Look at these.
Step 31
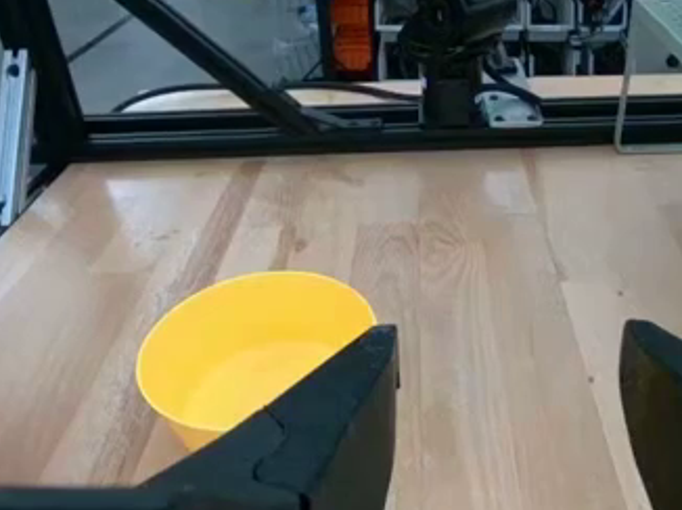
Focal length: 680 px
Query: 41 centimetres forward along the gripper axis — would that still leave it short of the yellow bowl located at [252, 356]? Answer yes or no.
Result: No
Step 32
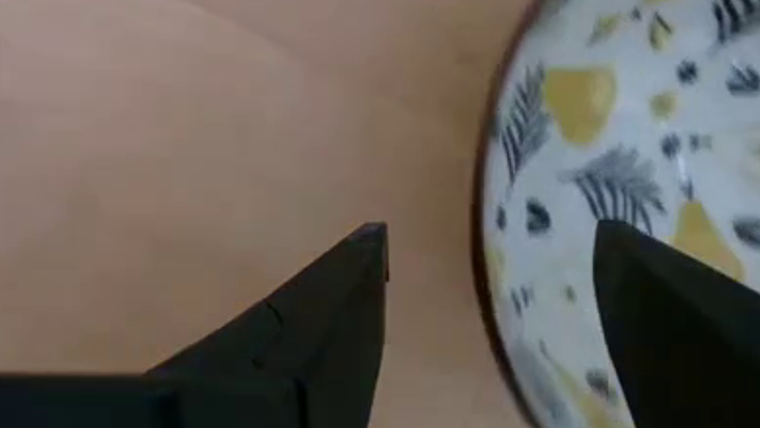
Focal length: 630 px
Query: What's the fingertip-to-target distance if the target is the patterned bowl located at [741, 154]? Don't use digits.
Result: Eleven centimetres
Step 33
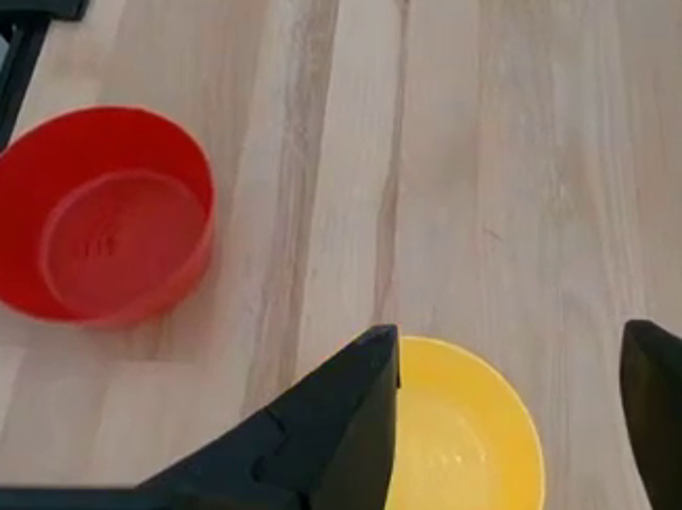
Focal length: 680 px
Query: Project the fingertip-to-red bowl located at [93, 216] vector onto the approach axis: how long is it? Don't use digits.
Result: Twenty-six centimetres
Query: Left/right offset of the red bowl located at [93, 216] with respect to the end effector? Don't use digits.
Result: Left twenty centimetres
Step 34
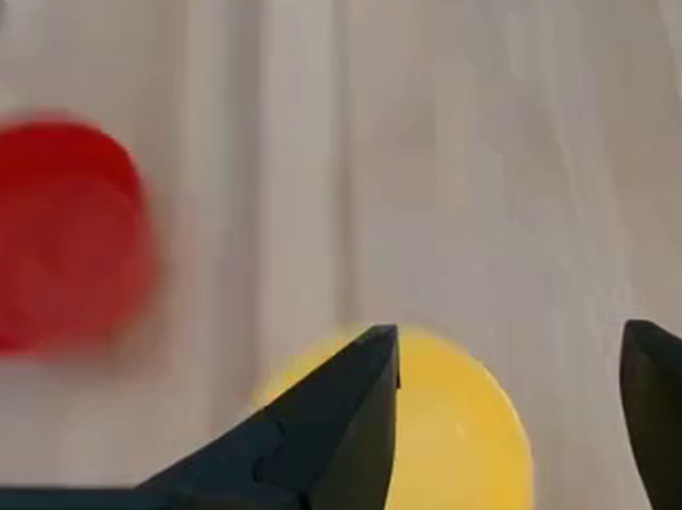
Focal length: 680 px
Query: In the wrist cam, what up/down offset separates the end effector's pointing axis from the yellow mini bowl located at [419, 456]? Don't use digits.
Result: Down fifteen centimetres
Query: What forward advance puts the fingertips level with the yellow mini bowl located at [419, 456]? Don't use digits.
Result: Sixteen centimetres
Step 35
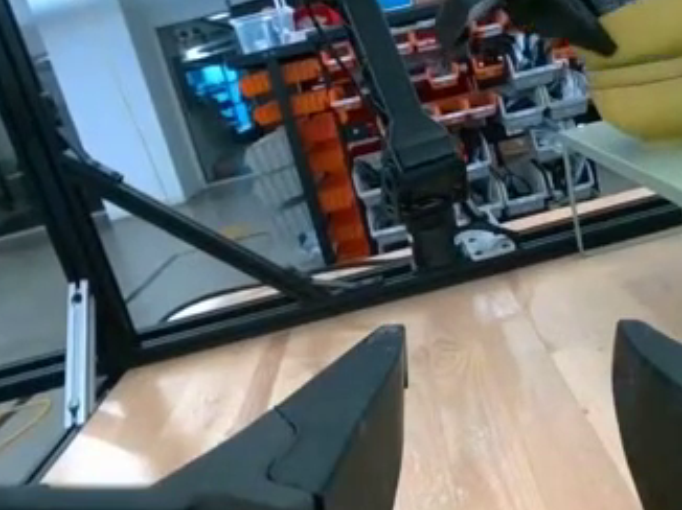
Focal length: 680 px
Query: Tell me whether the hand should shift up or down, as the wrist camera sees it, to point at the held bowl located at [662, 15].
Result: Up
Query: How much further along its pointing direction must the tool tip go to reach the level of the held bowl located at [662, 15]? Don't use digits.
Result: Thirty-nine centimetres
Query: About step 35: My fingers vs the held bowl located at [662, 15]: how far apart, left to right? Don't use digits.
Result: Right fourteen centimetres
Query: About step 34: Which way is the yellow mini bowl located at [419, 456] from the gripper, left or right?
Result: Left
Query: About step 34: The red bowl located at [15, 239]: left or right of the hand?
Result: Left
